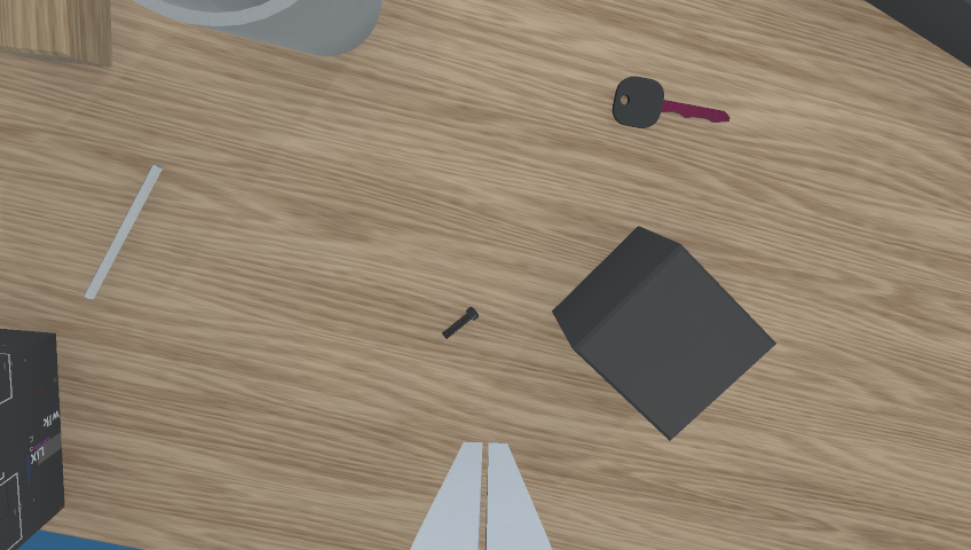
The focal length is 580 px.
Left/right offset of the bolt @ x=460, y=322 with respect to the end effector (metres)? left 0.013m
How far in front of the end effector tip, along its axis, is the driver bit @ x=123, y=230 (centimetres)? 15.4cm
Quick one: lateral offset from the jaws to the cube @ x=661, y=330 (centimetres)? right 6.4cm
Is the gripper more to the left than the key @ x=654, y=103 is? yep
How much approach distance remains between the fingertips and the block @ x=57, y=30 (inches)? 5.0in
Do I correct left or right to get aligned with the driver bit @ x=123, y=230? left
